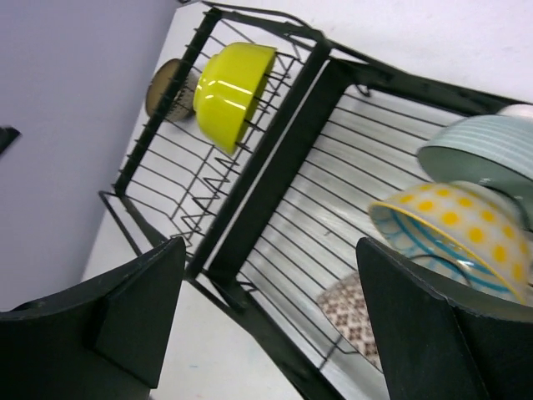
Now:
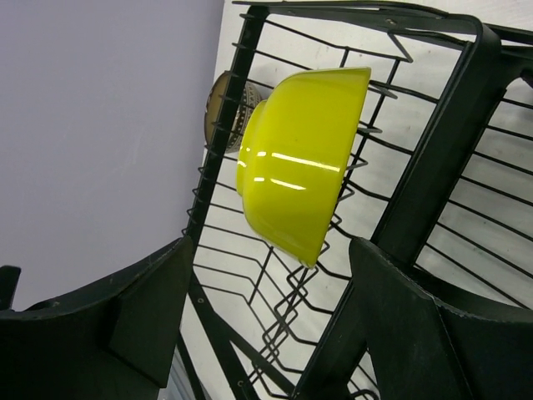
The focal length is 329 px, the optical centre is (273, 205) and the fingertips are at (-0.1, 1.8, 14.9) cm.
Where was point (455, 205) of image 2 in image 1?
[318, 150]
